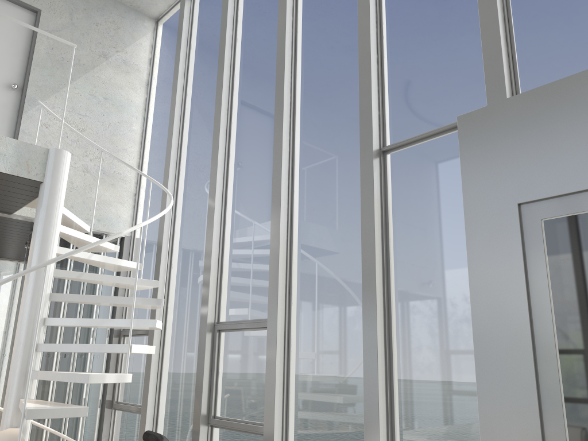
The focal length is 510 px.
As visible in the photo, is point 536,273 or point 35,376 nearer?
point 536,273

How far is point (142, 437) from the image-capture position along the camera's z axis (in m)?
4.79

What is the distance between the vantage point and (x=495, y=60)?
2862mm

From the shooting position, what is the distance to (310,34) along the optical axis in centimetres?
434

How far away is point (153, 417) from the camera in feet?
15.9

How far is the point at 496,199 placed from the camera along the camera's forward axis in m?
2.69

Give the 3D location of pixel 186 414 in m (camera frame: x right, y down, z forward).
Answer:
(-0.95, 1.73, 4.54)

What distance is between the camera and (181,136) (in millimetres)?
5668

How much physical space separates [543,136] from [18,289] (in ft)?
24.6

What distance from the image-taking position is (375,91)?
355 cm

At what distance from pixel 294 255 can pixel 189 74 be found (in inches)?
117

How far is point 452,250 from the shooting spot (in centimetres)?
295

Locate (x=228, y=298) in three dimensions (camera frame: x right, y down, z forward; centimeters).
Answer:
(-57, 68, 444)

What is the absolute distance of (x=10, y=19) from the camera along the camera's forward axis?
14.1ft

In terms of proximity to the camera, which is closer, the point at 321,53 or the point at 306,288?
the point at 306,288

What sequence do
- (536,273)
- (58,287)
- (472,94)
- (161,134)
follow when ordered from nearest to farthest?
1. (536,273)
2. (472,94)
3. (58,287)
4. (161,134)

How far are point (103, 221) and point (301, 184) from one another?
288 centimetres

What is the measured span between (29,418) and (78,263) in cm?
292

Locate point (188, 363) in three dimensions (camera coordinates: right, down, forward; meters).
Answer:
(-0.97, 1.32, 4.68)

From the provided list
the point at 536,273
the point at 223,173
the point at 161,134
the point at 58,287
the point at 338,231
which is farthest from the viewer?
the point at 161,134

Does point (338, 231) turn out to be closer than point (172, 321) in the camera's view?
Yes

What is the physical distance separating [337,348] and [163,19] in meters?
5.23

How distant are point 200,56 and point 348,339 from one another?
3.82 metres
